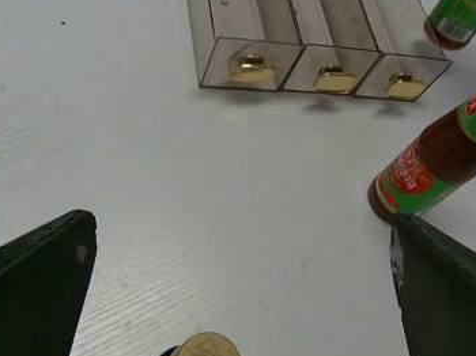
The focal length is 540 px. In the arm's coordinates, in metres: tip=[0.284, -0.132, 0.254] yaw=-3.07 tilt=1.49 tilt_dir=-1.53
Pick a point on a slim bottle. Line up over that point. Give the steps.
Slim bottle: at (452, 151)
Spot straight below the gripper: (155, 352)
Error right in the picture ≈ 0.197 m
Error up in the picture ≈ 0.159 m
Picture right, in the arm's axes = (cos(yaw), sin(yaw)) = (cos(-3.07), sin(-3.07)) = (-0.997, -0.072)
Picture up, in the arm's axes = (-sin(yaw), cos(yaw)) = (0.072, -0.997)
Move = error right · picture right + error up · picture up = 0.197 · (-0.997, -0.072) + 0.159 · (0.072, -0.997) = (-0.185, -0.173) m
New position = tip + move = (0.284, -0.132) + (-0.185, -0.173) = (0.099, -0.305) m
Distance to move = √((-0.185)² + (-0.173)²) = 0.253 m
Lined up before the move (within 0.02 m)? 0.253 ≥ 0.02, so no
